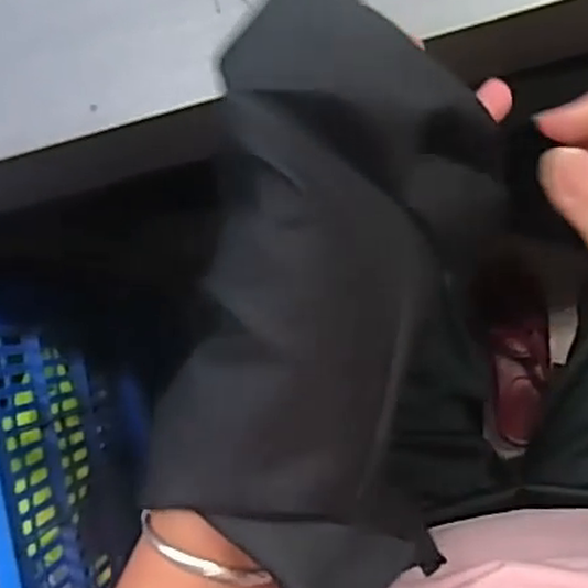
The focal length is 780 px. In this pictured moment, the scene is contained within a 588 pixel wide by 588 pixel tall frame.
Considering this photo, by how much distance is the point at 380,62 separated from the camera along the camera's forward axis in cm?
27.1

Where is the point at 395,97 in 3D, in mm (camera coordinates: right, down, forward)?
(36, -69, 271)

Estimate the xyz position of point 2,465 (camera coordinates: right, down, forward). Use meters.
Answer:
(-0.204, 0.120, 0.569)

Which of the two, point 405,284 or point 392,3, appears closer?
point 405,284

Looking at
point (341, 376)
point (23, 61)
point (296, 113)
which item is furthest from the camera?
point (23, 61)

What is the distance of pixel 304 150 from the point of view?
27.0 centimetres

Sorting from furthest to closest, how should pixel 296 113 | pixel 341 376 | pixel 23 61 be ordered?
pixel 23 61
pixel 341 376
pixel 296 113

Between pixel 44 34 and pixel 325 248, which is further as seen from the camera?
pixel 44 34

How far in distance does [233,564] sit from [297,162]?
170mm

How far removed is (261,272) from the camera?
0.896 feet

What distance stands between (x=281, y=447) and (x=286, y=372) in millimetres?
30

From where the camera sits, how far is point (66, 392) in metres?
0.745

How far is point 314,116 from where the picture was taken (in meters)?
0.268

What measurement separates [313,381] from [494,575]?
0.146 meters

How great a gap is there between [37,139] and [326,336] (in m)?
0.203

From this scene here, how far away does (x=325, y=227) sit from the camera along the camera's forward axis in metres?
0.279

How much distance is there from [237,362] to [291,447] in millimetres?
38

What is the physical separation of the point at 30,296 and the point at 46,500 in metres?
0.180

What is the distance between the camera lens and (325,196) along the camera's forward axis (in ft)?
0.907

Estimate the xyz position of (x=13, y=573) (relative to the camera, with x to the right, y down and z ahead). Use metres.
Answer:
(-0.191, 0.190, 0.557)

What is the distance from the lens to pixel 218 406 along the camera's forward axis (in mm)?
299

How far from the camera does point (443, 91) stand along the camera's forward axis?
0.920 feet
